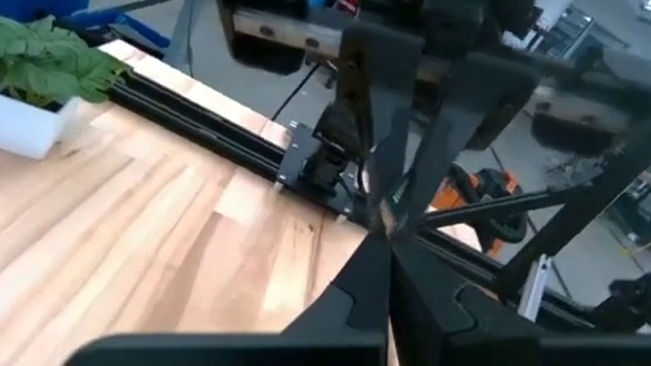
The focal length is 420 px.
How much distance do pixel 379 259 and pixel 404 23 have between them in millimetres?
106

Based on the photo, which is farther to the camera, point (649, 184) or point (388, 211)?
point (649, 184)

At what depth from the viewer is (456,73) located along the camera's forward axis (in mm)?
147

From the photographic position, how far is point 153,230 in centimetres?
45.2

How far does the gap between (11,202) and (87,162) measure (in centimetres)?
9.6

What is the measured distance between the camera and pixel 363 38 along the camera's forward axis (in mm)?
149

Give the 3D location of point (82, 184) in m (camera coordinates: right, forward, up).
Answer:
(-0.255, 0.455, -0.001)

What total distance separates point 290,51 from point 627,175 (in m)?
0.569

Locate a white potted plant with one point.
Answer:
(27, 80)

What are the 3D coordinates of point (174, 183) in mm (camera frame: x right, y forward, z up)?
(-185, 525, 0)

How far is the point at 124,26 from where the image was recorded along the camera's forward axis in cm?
230.8

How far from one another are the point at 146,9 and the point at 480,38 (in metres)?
3.339

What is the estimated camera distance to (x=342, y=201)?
2.086 feet

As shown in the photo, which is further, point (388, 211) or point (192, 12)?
point (192, 12)

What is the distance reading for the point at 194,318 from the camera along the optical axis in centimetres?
39.5

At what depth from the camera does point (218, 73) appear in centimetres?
283.8

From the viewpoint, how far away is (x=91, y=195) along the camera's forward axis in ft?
1.470

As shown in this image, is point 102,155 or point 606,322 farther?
point 606,322
